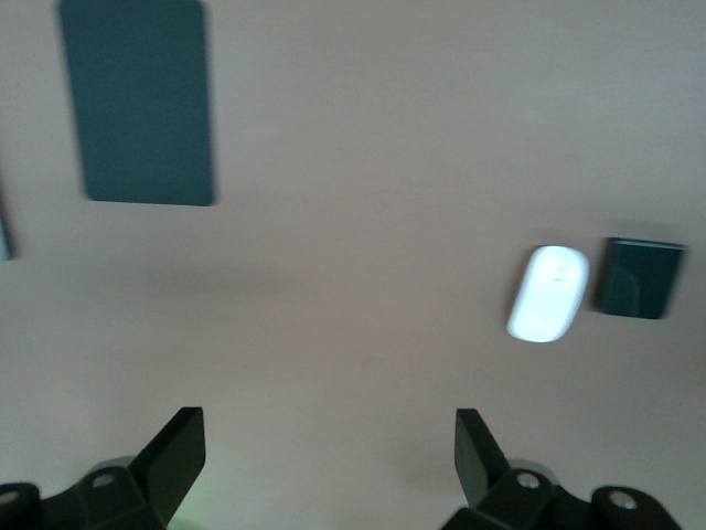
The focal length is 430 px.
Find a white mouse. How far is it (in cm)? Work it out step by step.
Position in the image: (549, 295)
Edges: (534, 341), (566, 247)
Apparent size = √((566 − 534)² + (341 − 247)²) = 99 px
Actual size ≈ 10.9 cm
Distance = focal length × actual size ÷ apparent size = 430 × 10.9 ÷ 99 = 47.3 cm
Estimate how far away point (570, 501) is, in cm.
10.5
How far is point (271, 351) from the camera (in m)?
0.534
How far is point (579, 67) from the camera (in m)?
0.412
